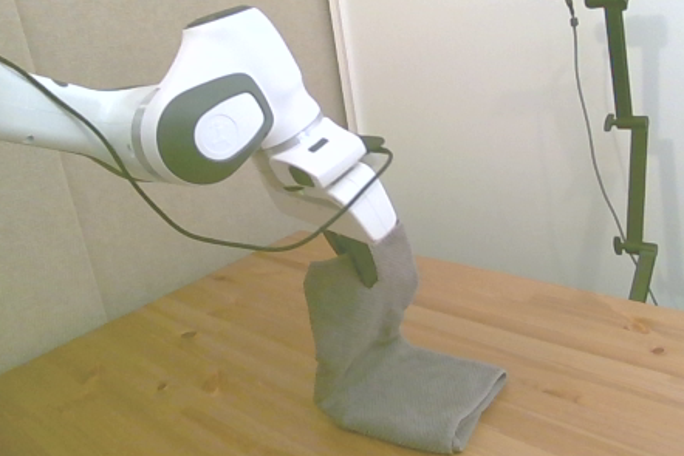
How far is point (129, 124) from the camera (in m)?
0.547
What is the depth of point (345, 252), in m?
0.702
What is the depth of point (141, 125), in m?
0.526
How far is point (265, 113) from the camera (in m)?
0.554
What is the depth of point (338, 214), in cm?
62.6
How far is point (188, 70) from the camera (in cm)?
53.4
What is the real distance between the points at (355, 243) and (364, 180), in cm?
12.1
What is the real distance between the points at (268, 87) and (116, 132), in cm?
14.5
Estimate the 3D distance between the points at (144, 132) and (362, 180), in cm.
19.9
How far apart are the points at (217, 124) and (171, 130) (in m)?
0.038
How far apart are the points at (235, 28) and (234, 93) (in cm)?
6.3
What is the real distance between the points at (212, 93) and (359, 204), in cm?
16.9
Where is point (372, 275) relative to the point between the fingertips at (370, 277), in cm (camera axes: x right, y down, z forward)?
0.2, -0.3, -0.9
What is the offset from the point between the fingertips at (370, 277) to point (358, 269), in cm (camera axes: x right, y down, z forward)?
-1.4, -1.3, -2.1
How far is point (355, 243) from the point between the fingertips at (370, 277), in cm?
6.5
